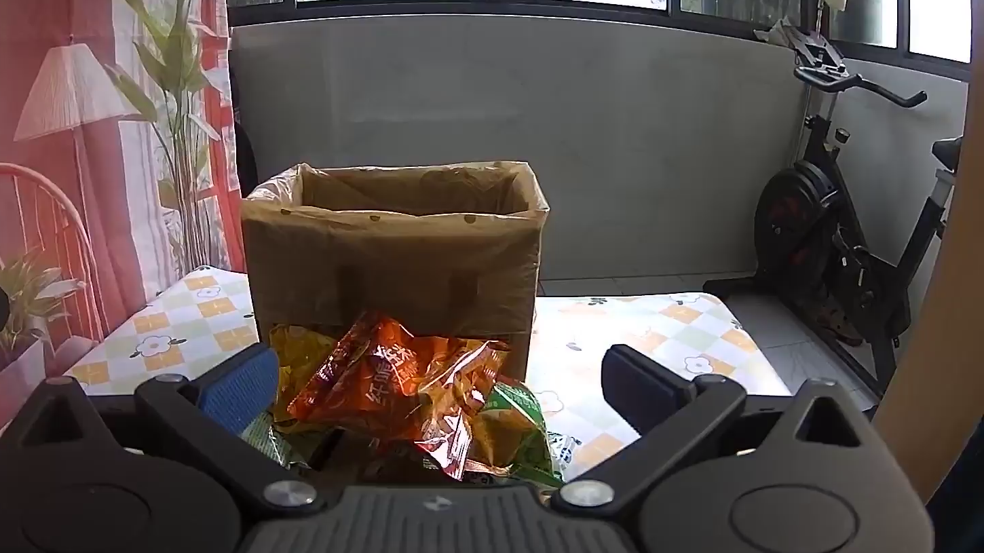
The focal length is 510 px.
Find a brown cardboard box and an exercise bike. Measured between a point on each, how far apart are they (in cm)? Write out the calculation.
Brown cardboard box: at (439, 245), depth ≈ 46.6 cm
Exercise bike: at (816, 261), depth ≈ 137.0 cm
Difference in the image plane ≈ 129.8 cm
Depth difference = 137.0 − 46.6 = 90.4 cm
Straight-line distance = √(difference in the image plane² + depth difference²) = √(129.8² + 90.4²) = 158.2 cm
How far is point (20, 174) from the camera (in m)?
0.483
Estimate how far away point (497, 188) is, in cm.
64.4
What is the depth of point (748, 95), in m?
1.672
